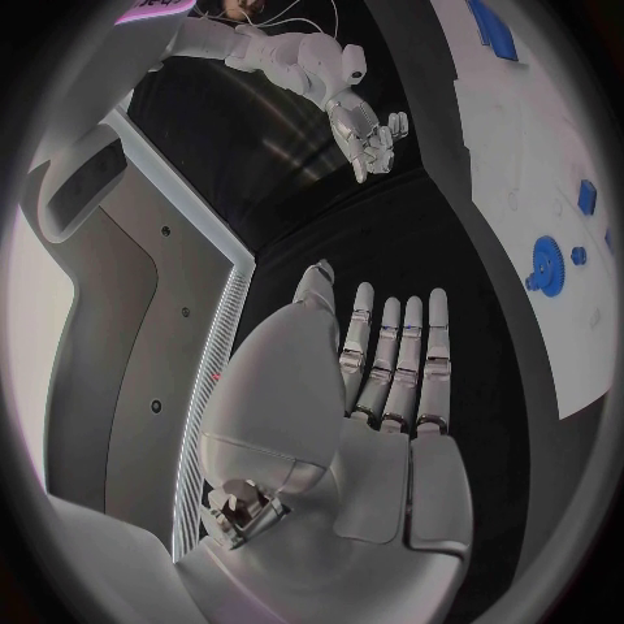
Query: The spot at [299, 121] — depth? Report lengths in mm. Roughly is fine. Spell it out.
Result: seven hundred sixty-nine millimetres
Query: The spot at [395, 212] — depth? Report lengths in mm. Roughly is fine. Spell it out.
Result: eight hundred nine millimetres
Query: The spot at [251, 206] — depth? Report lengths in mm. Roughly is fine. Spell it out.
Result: one thousand two hundred thirty-one millimetres
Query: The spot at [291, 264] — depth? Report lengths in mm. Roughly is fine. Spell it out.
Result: one thousand two hundred twenty millimetres
